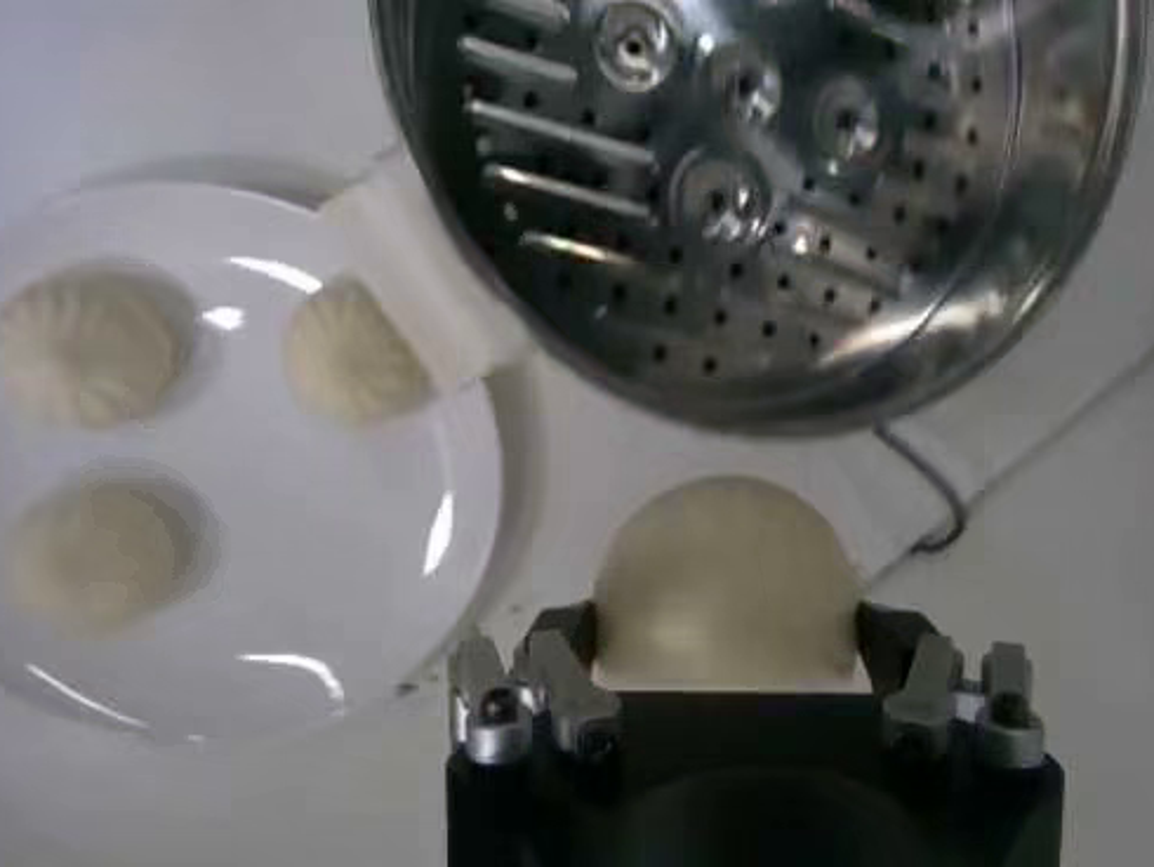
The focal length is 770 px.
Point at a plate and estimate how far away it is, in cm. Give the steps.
Pixel: (345, 517)
Opposite edges: (215, 189), (215, 738)
Span in the image = 738 - 189 = 549 px
Real span ~ 33.2 cm
Depth = focal length * real span / span in the image = 770 * 33.2 / 549 = 46.6 cm
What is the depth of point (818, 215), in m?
0.354
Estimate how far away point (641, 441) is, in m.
0.518
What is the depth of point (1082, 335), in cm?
58.9
